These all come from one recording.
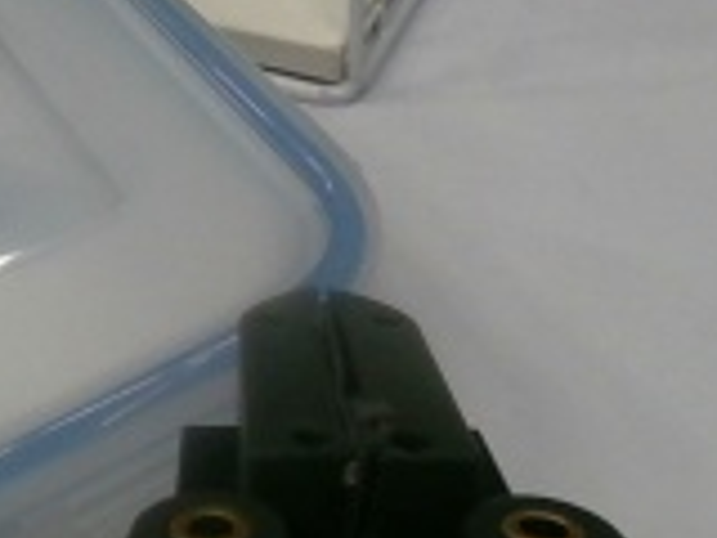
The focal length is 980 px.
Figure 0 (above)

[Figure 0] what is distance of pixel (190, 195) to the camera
Around 20.6 centimeters.
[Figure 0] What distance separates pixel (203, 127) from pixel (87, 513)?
Somewhere around 9.2 centimeters.
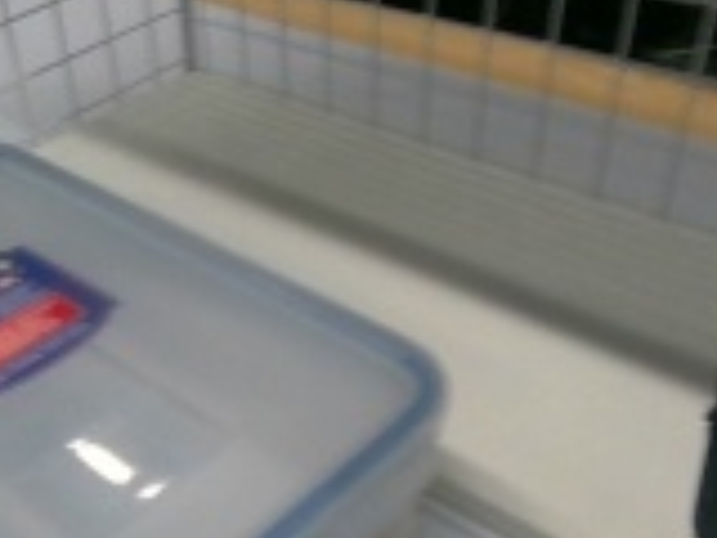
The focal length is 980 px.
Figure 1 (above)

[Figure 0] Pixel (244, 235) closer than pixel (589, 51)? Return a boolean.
true
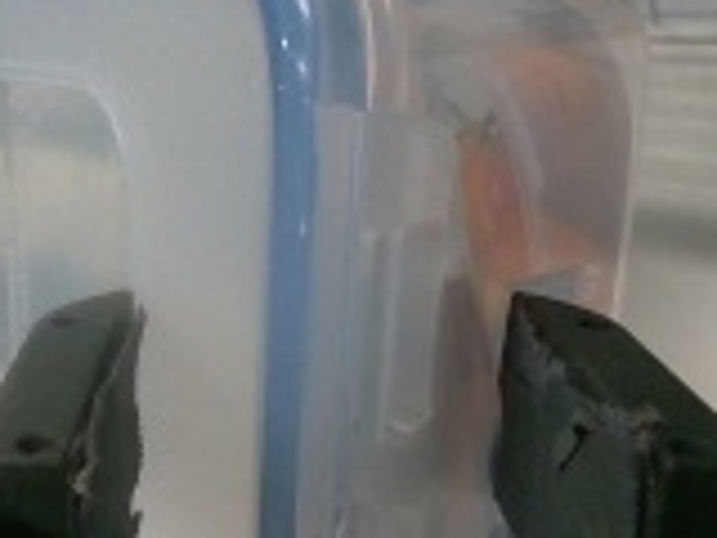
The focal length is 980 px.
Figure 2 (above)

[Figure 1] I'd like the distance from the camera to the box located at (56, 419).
That's 20.0 centimeters.
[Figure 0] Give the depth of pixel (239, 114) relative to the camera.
21.6 centimeters from the camera.
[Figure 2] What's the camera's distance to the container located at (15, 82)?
About 11.6 centimeters from the camera.
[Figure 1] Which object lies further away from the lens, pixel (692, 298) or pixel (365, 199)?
Pixel (365, 199) is farther.
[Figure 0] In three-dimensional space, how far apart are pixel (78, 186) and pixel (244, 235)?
roughly 4.0 centimeters
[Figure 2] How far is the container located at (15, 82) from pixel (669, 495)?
I get 8.6 centimeters.
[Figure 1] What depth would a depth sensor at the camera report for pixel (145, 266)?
Looks like 24.7 centimeters.
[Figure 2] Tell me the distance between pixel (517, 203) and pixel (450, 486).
Just about 3.0 centimeters.
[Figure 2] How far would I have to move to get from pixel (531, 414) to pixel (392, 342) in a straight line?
Around 1.7 centimeters, point to point.
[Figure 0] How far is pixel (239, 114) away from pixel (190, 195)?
Roughly 2.3 centimeters in a straight line.
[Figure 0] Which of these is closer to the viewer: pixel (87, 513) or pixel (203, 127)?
Pixel (87, 513) is closest.
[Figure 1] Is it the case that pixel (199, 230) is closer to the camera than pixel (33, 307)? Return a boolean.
false
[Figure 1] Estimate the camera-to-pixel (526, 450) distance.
That's 27.4 centimeters.
